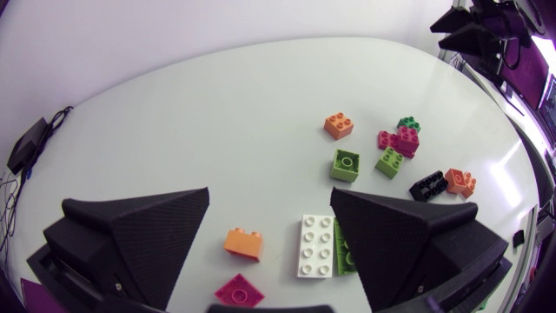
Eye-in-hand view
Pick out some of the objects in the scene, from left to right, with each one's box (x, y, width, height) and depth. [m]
1. magenta toy brick: [215, 274, 50, 34]; 0.134 m
2. orange toy brick: [223, 228, 39, 34]; 0.154 m
3. white toy brick: [297, 215, 37, 63]; 0.159 m
4. orange toy brick: [324, 112, 30, 28]; 0.264 m
5. green toy brick: [330, 149, 29, 33]; 0.220 m
6. green toy brick: [334, 218, 23, 58]; 0.151 m
7. green toy brick: [375, 147, 28, 32]; 0.222 m
8. magenta toy brick: [377, 130, 20, 20]; 0.259 m
9. green toy brick: [396, 117, 24, 16]; 0.276 m
10. magenta toy brick: [397, 126, 23, 26]; 0.232 m
11. black toy brick: [409, 170, 38, 32]; 0.189 m

